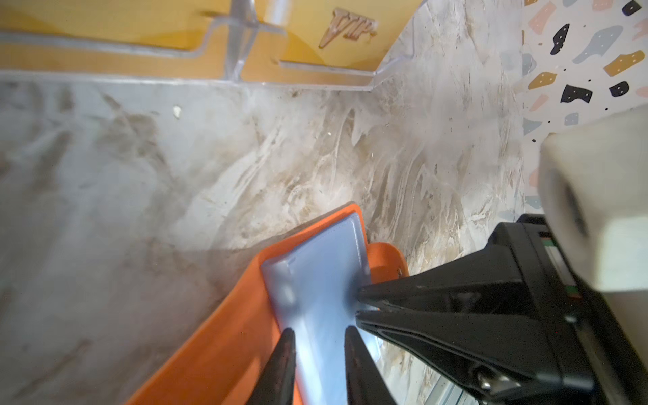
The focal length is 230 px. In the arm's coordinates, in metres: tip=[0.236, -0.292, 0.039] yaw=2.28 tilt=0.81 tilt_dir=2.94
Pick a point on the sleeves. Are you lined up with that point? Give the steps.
Sleeves: pixel (316, 273)
Spot straight below the gripper: (292, 326)
Gap right in the image ≈ 0.015 m
Gap up in the image ≈ 0.022 m
Image right, in the arm's axes = (cos(yaw), sin(yaw)) = (cos(2.28), sin(2.28)) = (-0.651, 0.759)
Image up, in the arm's axes = (-sin(yaw), cos(yaw)) = (-0.759, -0.651)
Move = gap right × image right + gap up × image up = 0.015 × (-0.651, 0.759) + 0.022 × (-0.759, -0.651) = (-0.026, -0.003) m
Goal = tip + move = (0.236, -0.292) + (-0.026, -0.003) = (0.210, -0.295) m
Length of the move = √((-0.026)² + (-0.003)²) = 0.026 m
Lined up (within 0.02 m)? 0.026 ≥ 0.02, so no
